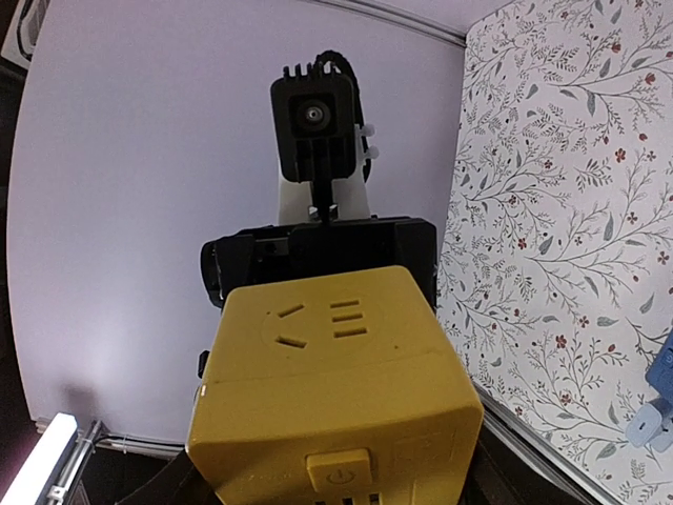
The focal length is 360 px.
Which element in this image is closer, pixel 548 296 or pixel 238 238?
pixel 238 238

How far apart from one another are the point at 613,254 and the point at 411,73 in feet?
1.841

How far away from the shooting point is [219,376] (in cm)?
7.0

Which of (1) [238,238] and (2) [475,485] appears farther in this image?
(1) [238,238]

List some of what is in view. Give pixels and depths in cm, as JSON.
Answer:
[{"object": "power button", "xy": [339, 473], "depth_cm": 5.8}, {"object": "cube", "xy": [337, 389], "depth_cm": 6.5}]

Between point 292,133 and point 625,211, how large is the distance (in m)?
0.393

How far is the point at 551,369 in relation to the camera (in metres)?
0.407

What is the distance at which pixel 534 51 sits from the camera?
46.9cm

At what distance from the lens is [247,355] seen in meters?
0.076

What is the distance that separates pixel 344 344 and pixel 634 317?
398 mm

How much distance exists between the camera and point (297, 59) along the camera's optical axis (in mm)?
642

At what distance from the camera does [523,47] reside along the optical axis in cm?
49.5

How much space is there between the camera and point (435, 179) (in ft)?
2.487

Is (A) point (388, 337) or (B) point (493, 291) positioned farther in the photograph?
(B) point (493, 291)

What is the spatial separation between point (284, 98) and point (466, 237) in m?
0.570

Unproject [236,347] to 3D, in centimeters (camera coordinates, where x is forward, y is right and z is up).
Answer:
(7.8, -2.3, -2.2)

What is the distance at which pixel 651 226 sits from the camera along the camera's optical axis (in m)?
0.287

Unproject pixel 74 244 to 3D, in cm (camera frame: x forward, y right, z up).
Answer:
(58.6, -53.0, 1.2)
